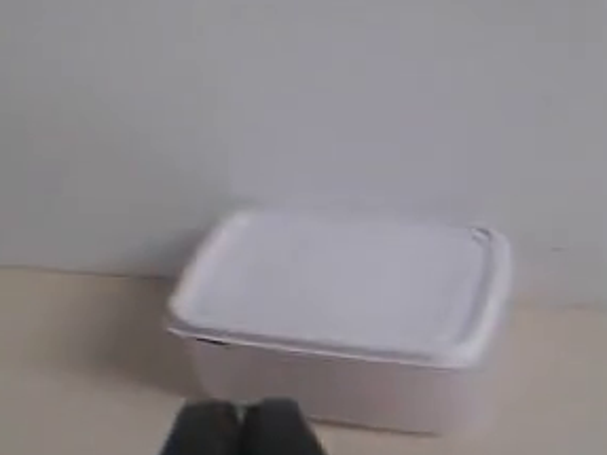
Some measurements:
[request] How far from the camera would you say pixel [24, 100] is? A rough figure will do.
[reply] 0.70 m
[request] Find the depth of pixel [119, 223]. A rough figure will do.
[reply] 0.75 m
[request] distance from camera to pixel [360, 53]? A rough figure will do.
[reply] 0.62 m
